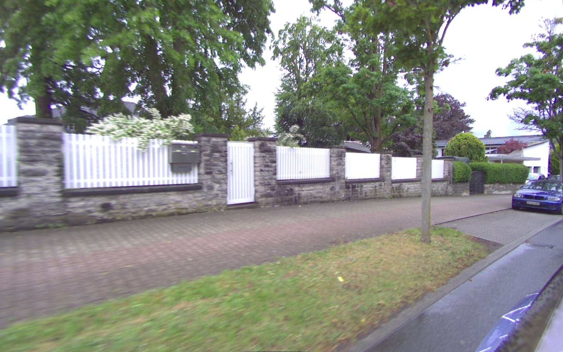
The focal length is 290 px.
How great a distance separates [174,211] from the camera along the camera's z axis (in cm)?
695

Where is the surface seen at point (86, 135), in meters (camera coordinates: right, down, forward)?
(-3.91, -0.74, 5.95)

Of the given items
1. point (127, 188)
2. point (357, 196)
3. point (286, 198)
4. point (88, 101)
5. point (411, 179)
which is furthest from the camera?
point (88, 101)

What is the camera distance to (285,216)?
749 cm

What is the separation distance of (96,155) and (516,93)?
2129 cm

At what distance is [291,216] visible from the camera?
7.45m

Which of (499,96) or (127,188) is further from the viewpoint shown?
(499,96)

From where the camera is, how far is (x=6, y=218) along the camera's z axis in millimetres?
5012

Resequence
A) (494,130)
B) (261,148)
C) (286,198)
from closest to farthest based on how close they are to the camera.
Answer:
(261,148), (286,198), (494,130)

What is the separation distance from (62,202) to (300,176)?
665cm

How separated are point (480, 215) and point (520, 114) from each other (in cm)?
904

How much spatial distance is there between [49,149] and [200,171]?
3116 millimetres

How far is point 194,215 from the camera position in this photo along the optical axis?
6.93 m

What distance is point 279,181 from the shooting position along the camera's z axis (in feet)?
29.7

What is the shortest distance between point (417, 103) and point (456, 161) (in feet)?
14.6

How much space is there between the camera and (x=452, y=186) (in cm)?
1757

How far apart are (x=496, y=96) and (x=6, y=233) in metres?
22.8

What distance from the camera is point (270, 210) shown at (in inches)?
325

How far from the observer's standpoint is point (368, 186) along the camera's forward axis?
40.0 ft

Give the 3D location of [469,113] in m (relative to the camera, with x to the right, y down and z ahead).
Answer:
(45.23, -13.36, 68.87)

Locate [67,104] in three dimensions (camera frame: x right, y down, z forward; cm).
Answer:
(-1504, -467, 2081)

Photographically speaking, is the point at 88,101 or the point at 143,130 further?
the point at 88,101

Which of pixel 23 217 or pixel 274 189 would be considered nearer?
pixel 23 217
